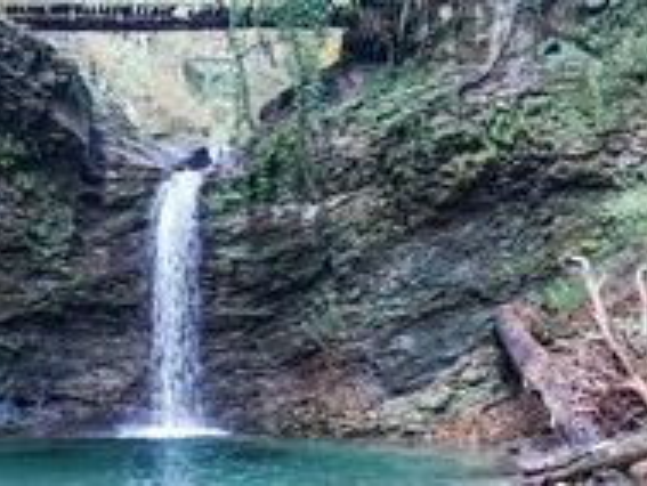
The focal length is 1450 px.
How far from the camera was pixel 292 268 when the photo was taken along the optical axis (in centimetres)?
2181

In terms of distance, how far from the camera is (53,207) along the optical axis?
22.3m

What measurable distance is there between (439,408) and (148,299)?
5.68 m

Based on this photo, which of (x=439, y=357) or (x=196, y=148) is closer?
(x=439, y=357)

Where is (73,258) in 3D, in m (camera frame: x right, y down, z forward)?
(-3.85, 0.24, 22.22)

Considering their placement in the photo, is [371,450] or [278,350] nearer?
[371,450]

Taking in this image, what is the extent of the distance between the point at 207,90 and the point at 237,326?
2058 cm

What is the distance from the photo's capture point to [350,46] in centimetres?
2620

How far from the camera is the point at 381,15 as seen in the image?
2533 cm

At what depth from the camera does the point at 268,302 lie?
2182cm

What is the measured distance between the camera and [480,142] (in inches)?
827

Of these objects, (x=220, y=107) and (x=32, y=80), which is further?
(x=220, y=107)

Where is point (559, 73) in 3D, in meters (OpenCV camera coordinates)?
(3.36, -2.46, 21.95)

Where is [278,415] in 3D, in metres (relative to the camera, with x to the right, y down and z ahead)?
(-0.64, 2.43, 20.63)

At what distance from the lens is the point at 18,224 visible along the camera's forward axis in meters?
21.9

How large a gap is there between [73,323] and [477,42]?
7.58 m

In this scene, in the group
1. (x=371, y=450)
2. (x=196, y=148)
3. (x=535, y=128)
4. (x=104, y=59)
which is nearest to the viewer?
(x=371, y=450)

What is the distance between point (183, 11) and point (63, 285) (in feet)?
23.9

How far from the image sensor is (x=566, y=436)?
1309 centimetres

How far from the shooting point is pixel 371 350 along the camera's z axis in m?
20.4

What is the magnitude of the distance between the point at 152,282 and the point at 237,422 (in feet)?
9.13

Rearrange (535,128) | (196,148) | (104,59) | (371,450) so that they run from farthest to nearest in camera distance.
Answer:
(104,59)
(196,148)
(535,128)
(371,450)

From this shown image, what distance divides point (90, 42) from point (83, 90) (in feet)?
61.7
